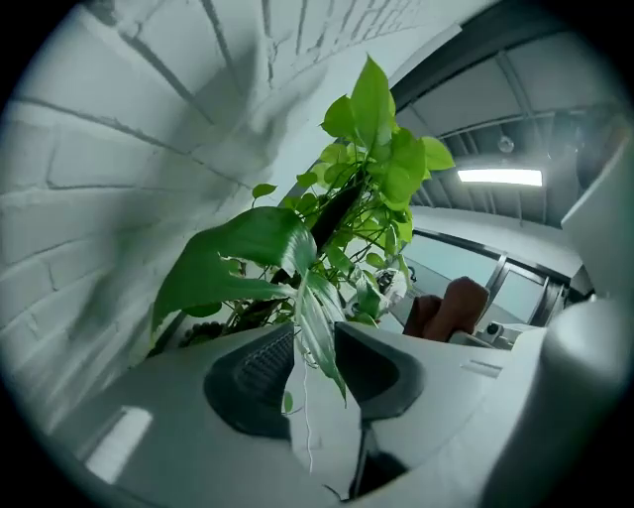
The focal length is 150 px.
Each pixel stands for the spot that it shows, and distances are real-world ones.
Q1. If I drew a straight line from point (333, 239) to point (419, 300), how long would it be? Roughly is fine. Answer in a sentence.
A1. As the crow flies, point (333, 239) to point (419, 300) is 0.37 m.

Q2. Does point (448, 328) appear deeper in the image than point (419, 300)?
A2. No

Q3. Work out which of point (333, 239) and point (411, 145) is closer to the camera. Answer in a sentence.
A3. In the depth comparison of point (333, 239) and point (411, 145), the closer one is point (411, 145).

